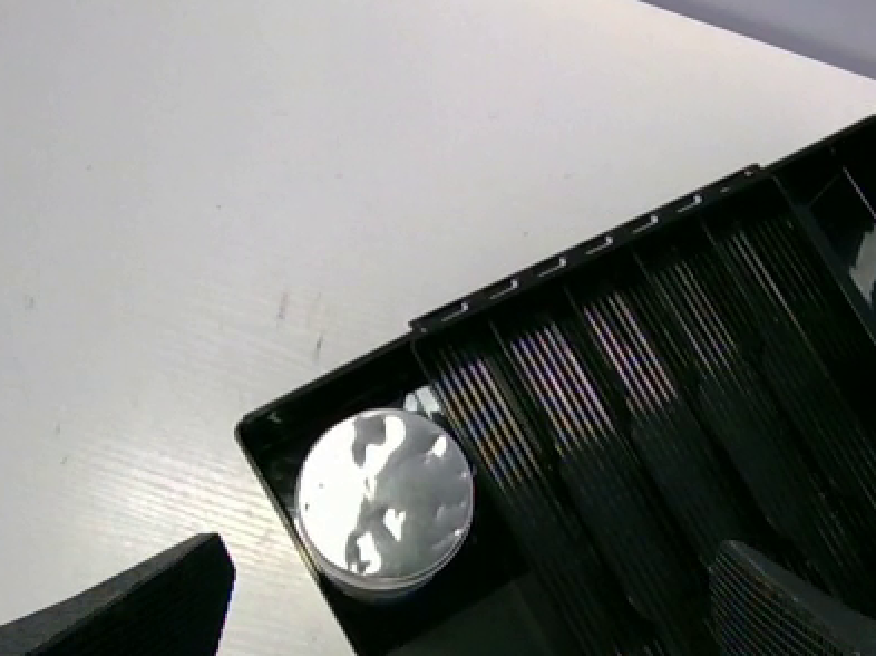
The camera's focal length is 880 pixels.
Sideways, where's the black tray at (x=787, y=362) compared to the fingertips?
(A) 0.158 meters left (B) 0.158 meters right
(B)
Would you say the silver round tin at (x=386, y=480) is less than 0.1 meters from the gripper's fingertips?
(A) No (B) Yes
(A)
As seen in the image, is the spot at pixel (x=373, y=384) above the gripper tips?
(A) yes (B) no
(A)
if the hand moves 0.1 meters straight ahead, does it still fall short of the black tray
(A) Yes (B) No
(A)
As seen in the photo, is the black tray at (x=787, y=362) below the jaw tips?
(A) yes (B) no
(B)
